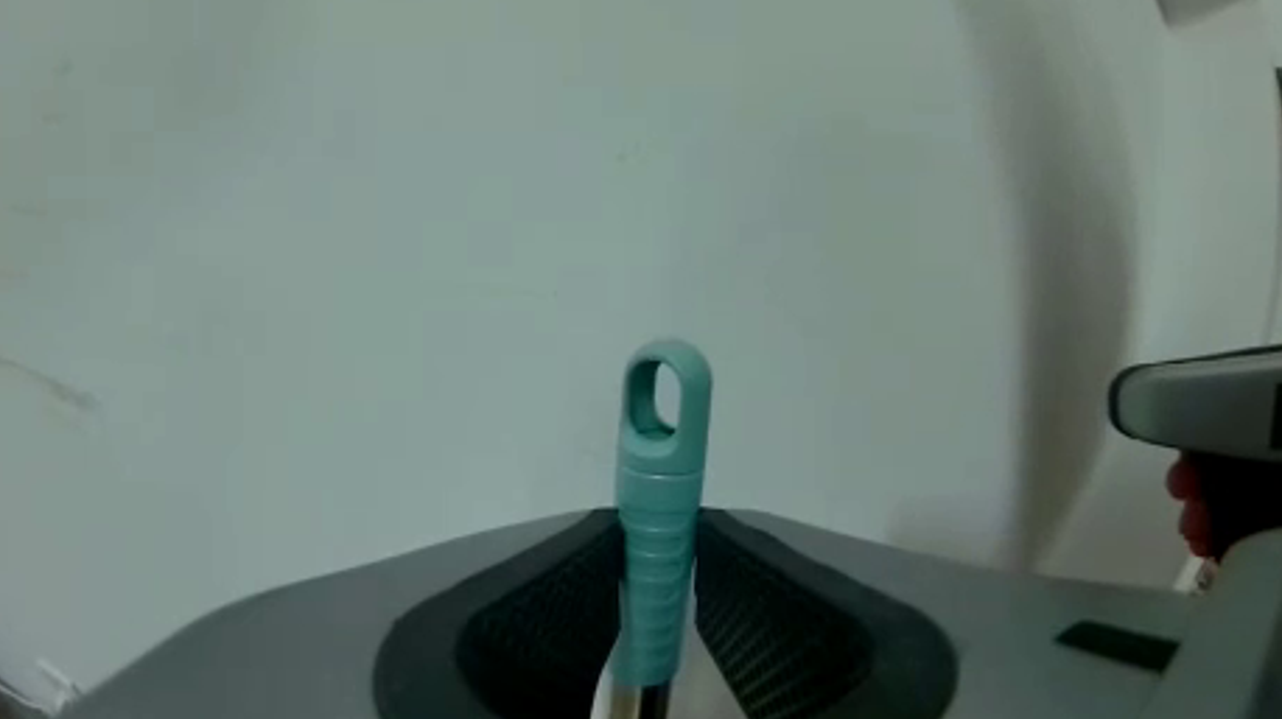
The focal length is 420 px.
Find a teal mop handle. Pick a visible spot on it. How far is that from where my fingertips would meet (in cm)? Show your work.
Where the fingertips would meet: pixel (678, 501), depth ≈ 11.0 cm
Teal mop handle: pixel (661, 457), depth ≈ 10.1 cm
Forward = object depth - fingertip depth = 10.1 - 11.0 = -0.9 cm
Right of the fingertips ≈ -0.5 cm
Down from the fingertips ≈ -1.6 cm
Total distance = √(forward² + right² + down²) = √((-0.9)² + (-0.5)² + (-1.6)²) = 1.9 cm
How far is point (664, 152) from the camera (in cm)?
18.5
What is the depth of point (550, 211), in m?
0.18
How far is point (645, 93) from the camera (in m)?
0.18
